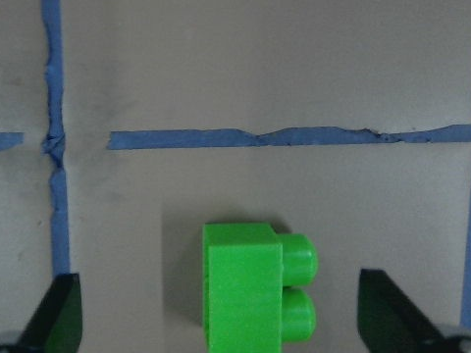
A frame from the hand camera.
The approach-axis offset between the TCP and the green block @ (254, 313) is 0.064 metres.
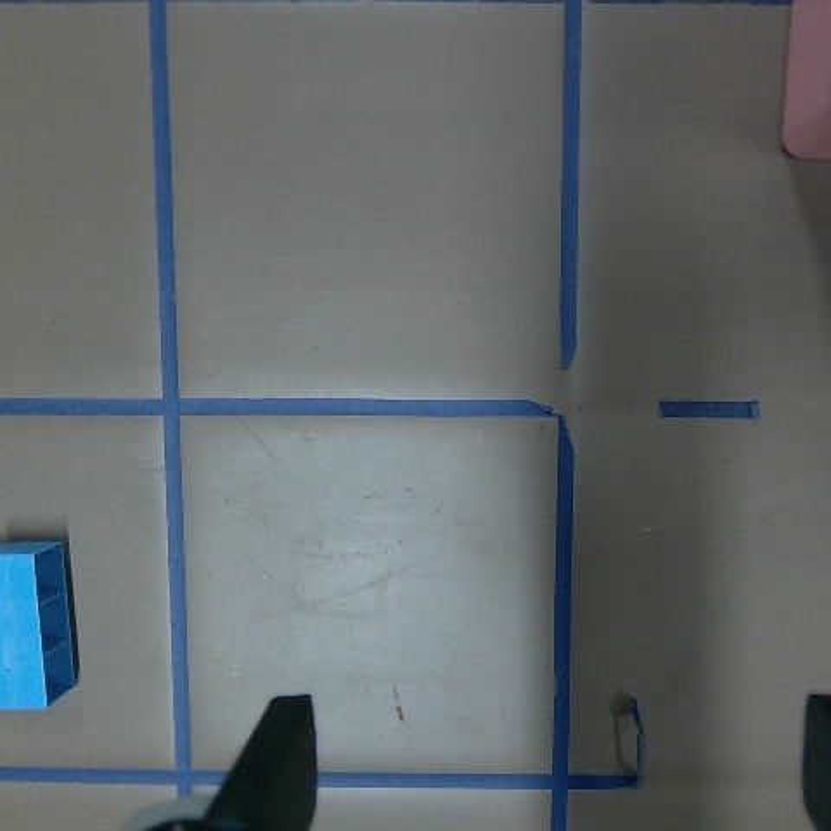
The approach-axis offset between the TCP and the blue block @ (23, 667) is 0.297 metres.
